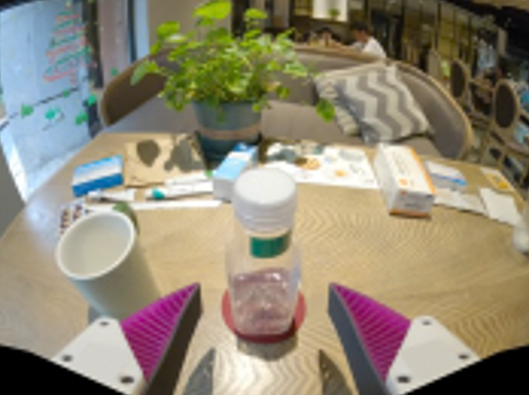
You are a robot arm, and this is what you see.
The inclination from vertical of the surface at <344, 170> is 89 degrees.
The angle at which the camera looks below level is 38 degrees.
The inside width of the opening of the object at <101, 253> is 80mm.
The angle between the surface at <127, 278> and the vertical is 1 degree.
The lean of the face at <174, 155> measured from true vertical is 63 degrees.
